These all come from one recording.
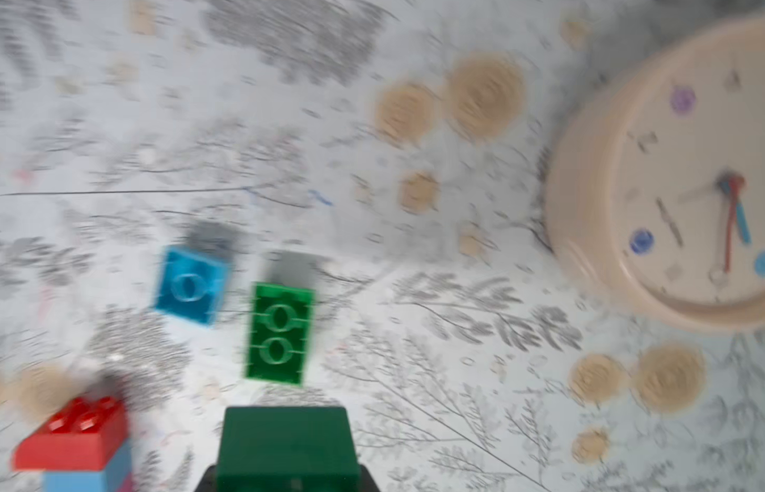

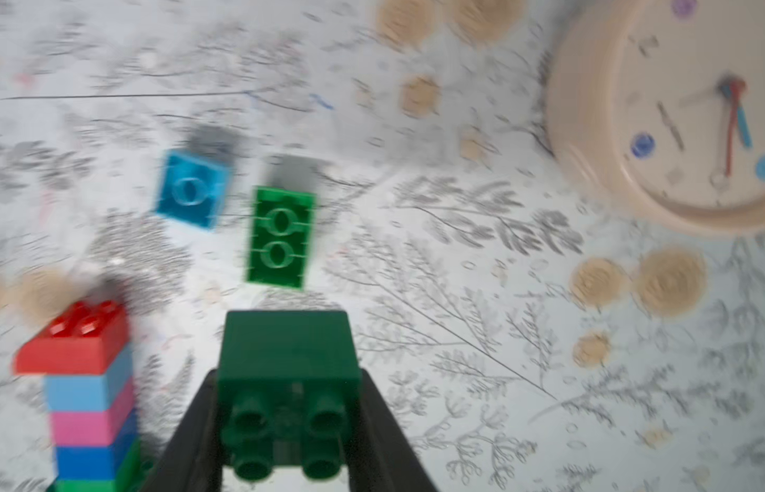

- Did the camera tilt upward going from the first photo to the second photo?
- No
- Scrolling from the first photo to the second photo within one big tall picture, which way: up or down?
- Down
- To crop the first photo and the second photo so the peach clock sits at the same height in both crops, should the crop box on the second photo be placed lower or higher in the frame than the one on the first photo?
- Higher
